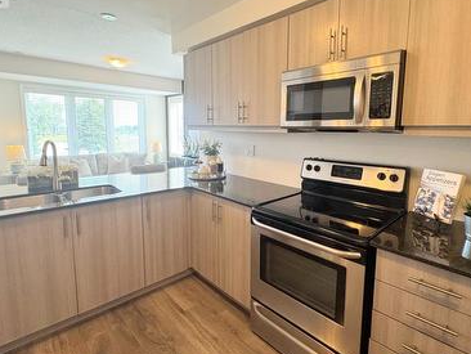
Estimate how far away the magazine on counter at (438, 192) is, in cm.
146.4
